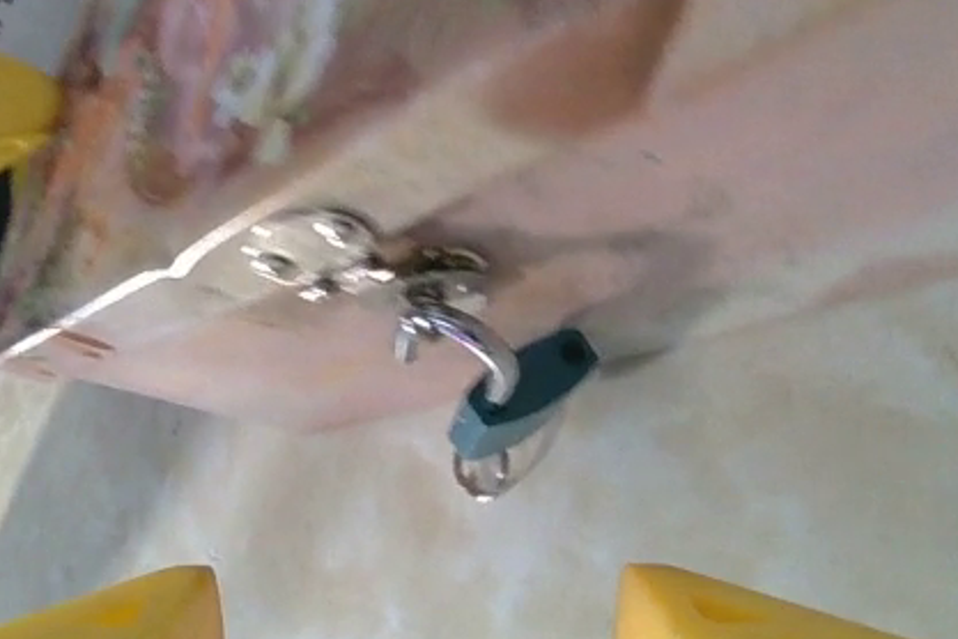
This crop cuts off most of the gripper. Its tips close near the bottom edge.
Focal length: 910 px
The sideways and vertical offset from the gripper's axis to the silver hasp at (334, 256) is 1.2 centimetres to the left and 1.9 centimetres up.
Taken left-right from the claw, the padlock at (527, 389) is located 1.9 centimetres to the right.
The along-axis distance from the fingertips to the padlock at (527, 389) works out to 6.1 centimetres.
